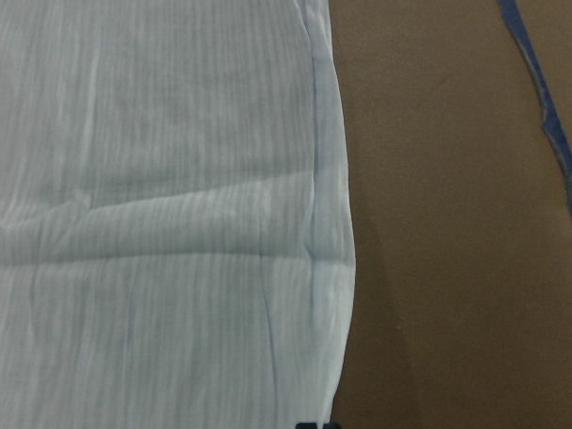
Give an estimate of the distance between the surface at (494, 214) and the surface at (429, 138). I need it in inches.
Close to 1.8 inches.
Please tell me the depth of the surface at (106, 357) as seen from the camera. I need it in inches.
7.3 inches.
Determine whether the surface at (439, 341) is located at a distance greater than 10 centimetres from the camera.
Yes.
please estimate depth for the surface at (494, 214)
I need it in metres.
Depth: 0.195 metres.
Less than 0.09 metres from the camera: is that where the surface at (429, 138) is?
No.
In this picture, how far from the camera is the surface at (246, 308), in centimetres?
18.7 centimetres from the camera.
